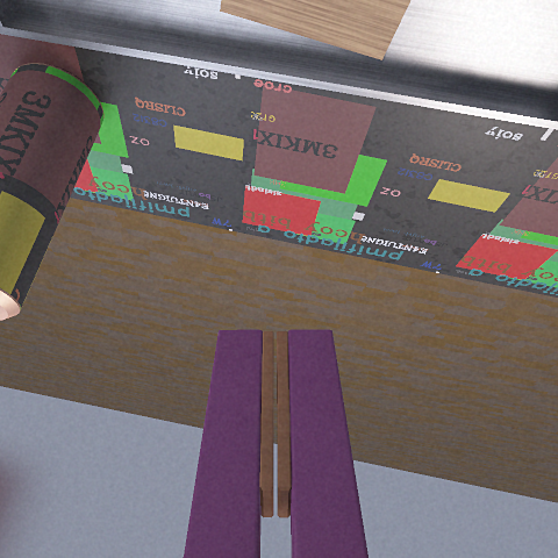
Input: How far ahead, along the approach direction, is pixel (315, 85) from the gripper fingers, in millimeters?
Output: 168mm
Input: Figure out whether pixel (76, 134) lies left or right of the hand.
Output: Left
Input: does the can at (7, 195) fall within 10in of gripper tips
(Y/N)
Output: Y
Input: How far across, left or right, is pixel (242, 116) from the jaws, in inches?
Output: Left: 0.7in
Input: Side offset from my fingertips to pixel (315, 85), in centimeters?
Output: Right: 1.9cm
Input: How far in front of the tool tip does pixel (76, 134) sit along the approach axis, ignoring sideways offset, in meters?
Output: 0.185m
